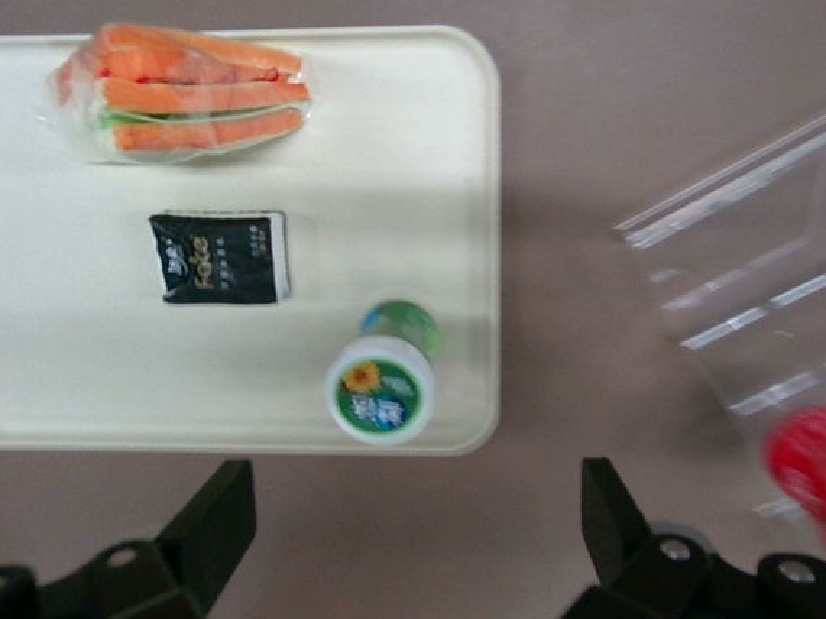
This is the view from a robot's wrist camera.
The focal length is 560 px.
measured depth of the black packet located at [219, 256] - 0.323 m
the black packet located at [219, 256] est. width - 0.072 m
Euclidean distance the black packet located at [219, 256] to the cream tray located at [466, 141] - 0.159 m
farther from lens, the cream tray located at [466, 141] or the green gum located at [381, 388] - the cream tray
estimated 3D distance, the wrapped sandwich located at [184, 91] to the green gum located at [381, 388] - 0.167 m
